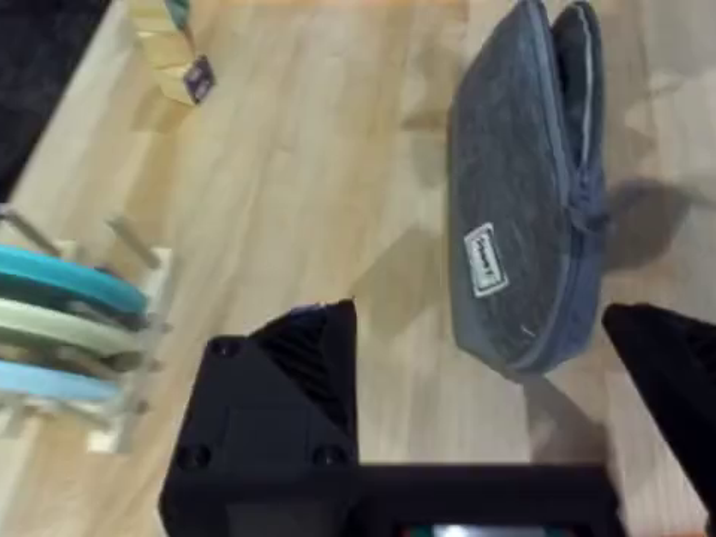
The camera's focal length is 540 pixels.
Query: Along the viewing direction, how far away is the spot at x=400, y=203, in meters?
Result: I'd estimate 0.370 m.
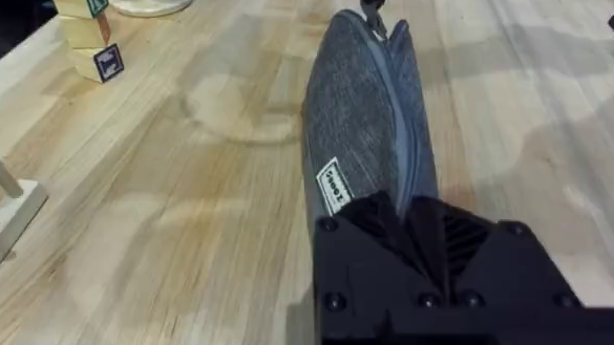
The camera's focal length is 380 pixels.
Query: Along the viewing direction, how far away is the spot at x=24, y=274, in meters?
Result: I'd estimate 0.232 m.
